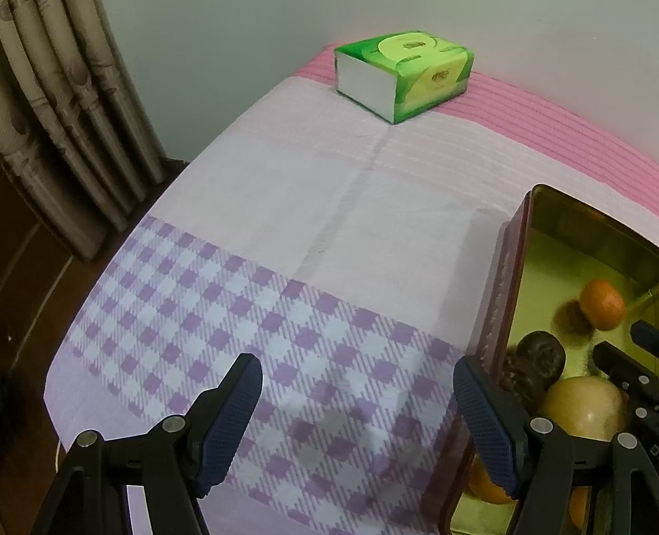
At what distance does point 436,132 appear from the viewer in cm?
29.7

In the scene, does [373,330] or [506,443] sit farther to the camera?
[373,330]

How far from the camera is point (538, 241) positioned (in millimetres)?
223

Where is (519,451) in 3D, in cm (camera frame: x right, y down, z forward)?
(4.5, 4.5, 6.0)

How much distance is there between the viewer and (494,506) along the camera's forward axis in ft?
0.443

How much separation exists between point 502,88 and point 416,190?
0.850 feet

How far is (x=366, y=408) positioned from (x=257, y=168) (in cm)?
21.8

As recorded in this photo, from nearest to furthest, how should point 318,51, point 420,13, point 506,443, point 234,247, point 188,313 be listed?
point 506,443
point 188,313
point 234,247
point 420,13
point 318,51

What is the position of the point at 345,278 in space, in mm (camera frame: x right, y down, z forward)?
(11, 7, 218)

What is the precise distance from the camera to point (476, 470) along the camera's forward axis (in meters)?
0.133

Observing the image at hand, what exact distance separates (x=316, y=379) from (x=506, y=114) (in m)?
0.357

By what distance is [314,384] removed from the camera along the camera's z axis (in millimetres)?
185

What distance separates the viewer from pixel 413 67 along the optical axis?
0.262m

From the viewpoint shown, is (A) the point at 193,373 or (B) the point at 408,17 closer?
(A) the point at 193,373

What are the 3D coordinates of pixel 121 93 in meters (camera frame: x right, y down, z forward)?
(-0.604, -0.493, 0.691)

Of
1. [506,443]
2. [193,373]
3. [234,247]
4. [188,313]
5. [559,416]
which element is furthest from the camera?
[234,247]

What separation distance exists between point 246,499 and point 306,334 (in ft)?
0.366

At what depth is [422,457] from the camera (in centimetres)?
15.8

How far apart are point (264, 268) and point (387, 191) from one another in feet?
0.380

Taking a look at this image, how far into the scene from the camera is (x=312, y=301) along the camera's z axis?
21.2 centimetres

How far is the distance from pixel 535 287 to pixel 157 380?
276 millimetres

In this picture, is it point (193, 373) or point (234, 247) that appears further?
point (234, 247)

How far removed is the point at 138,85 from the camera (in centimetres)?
70.8
